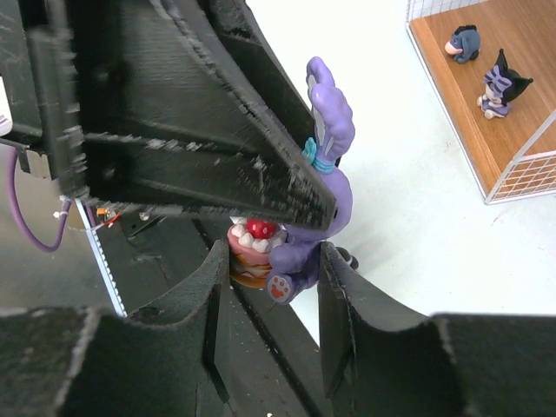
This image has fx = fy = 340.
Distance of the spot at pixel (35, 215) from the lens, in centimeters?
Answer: 48.3 cm
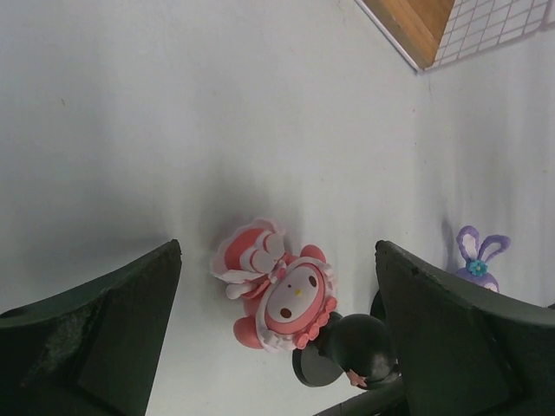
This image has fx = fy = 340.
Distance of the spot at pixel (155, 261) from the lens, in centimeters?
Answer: 12.1 cm
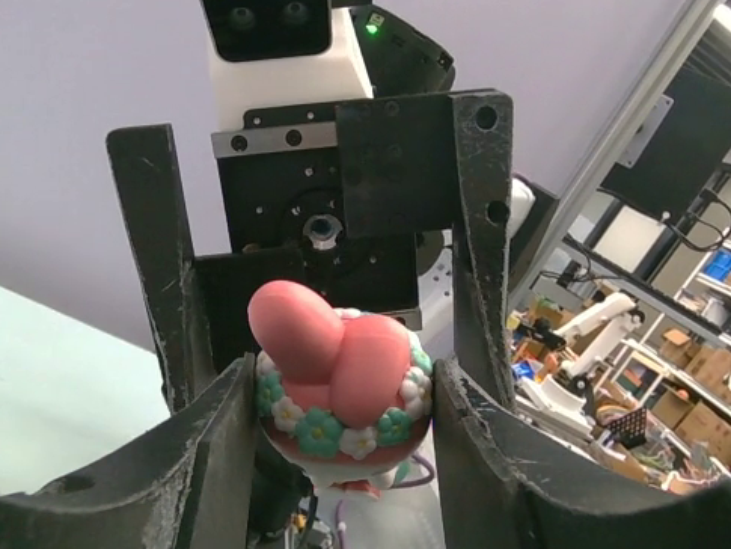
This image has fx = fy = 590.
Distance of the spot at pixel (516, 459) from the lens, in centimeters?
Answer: 8.2 cm
